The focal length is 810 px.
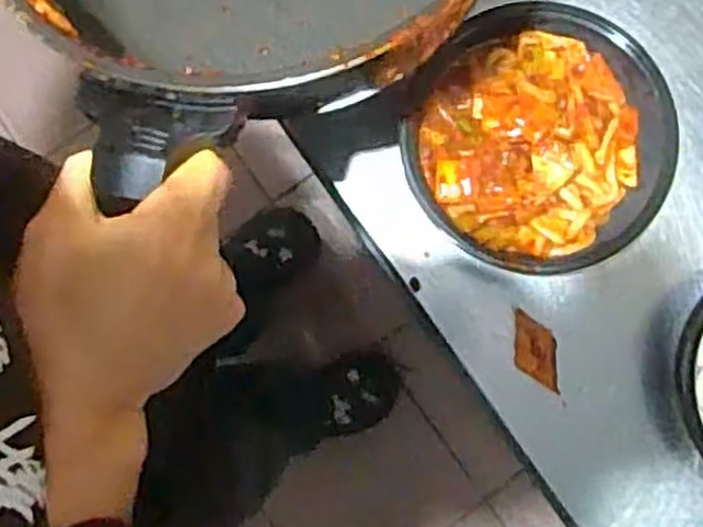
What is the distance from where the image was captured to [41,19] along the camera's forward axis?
0.37 metres

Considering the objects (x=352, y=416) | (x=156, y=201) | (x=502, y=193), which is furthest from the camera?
(x=352, y=416)

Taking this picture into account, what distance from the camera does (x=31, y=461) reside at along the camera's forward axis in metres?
0.27

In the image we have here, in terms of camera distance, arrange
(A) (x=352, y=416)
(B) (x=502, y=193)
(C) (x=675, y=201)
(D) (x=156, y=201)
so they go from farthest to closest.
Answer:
(A) (x=352, y=416) → (C) (x=675, y=201) → (B) (x=502, y=193) → (D) (x=156, y=201)

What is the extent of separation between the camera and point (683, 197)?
1.877 feet

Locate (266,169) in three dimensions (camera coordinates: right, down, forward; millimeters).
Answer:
(-152, -175, 1476)

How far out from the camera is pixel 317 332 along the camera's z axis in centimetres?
139.9

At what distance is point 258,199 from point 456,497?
2.051 feet

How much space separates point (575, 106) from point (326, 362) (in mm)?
934

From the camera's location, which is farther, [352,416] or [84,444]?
[352,416]

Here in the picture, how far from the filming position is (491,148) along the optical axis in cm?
49.2

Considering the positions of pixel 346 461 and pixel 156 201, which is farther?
pixel 346 461

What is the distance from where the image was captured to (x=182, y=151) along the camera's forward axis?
344mm

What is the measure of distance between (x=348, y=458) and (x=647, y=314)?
96.2cm

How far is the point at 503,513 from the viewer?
141.8cm

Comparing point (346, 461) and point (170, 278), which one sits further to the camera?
point (346, 461)

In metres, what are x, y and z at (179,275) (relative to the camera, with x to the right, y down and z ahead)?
(-0.067, 0.003, 0.330)

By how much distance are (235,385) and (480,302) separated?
32.82 inches

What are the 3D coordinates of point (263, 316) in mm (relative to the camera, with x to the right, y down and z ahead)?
(-145, 84, 1406)

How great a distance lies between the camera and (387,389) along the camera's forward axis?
4.434 ft

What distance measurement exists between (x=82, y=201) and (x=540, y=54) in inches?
11.85

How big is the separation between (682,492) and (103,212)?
43.7 centimetres

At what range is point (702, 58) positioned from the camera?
0.58 m
